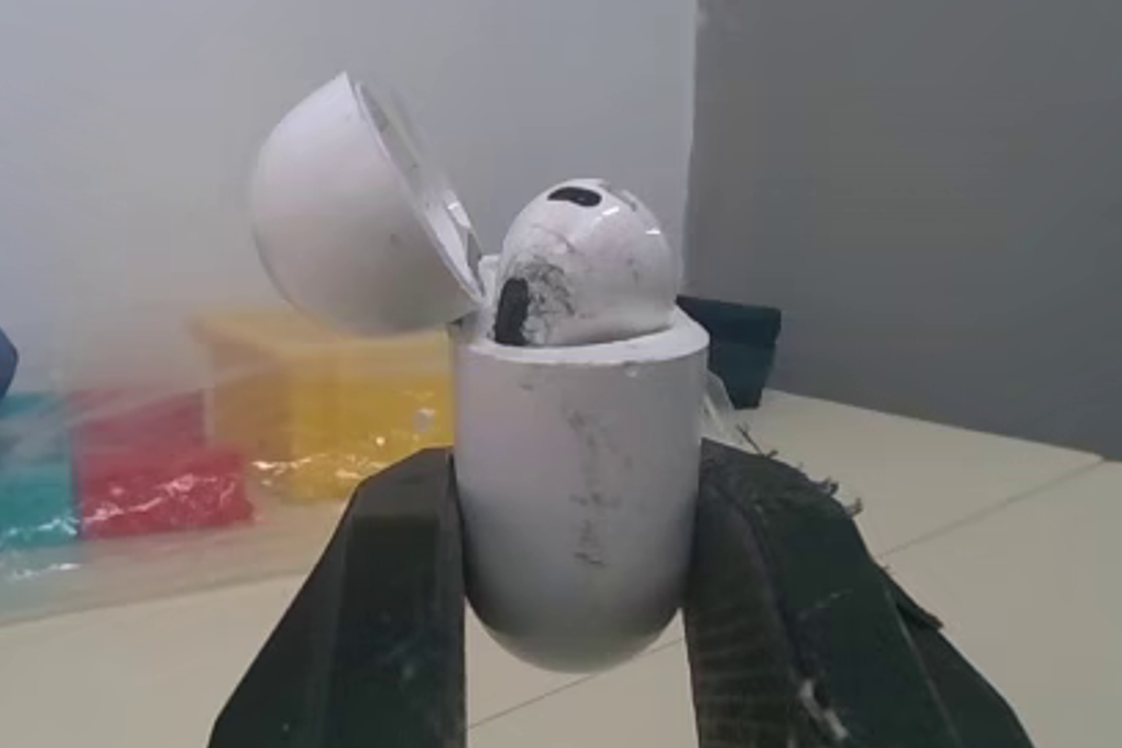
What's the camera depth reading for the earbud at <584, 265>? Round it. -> Roughly 8 centimeters
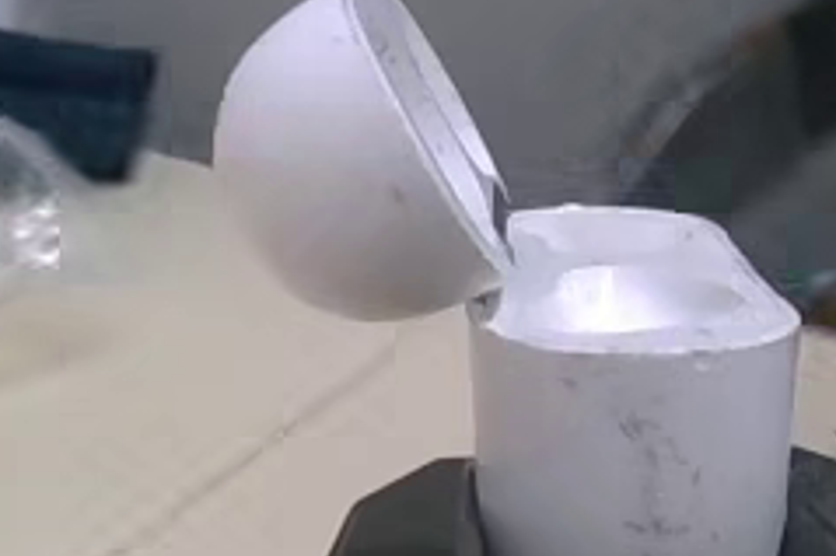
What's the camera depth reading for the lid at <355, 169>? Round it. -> Roughly 8 centimeters
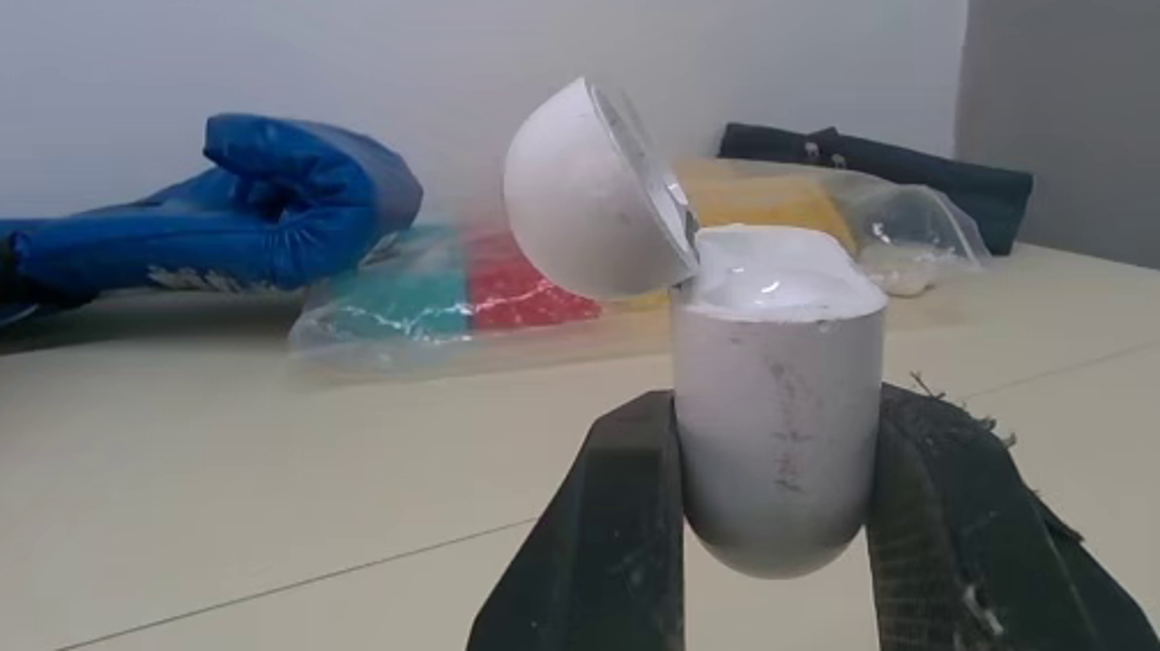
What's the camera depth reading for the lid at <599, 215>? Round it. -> Roughly 8 centimeters
